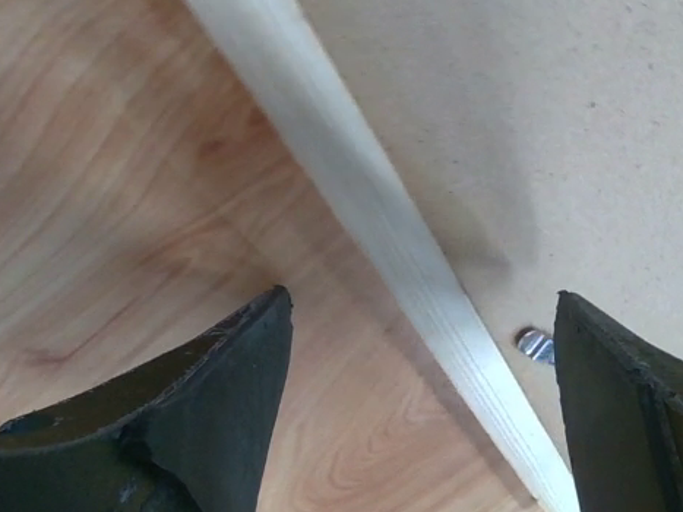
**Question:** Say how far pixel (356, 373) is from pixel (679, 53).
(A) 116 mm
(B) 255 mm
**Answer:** A

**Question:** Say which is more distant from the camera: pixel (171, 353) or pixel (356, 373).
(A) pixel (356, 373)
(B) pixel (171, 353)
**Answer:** A

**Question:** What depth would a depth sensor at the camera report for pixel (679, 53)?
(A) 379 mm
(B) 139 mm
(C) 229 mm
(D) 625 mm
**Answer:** B

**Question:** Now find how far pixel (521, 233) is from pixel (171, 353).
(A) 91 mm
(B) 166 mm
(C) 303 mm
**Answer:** A

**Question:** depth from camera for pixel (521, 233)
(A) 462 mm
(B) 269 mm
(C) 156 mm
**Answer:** C

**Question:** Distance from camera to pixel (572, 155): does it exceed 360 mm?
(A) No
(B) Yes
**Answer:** A

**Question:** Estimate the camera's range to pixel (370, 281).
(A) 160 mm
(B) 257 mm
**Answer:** A

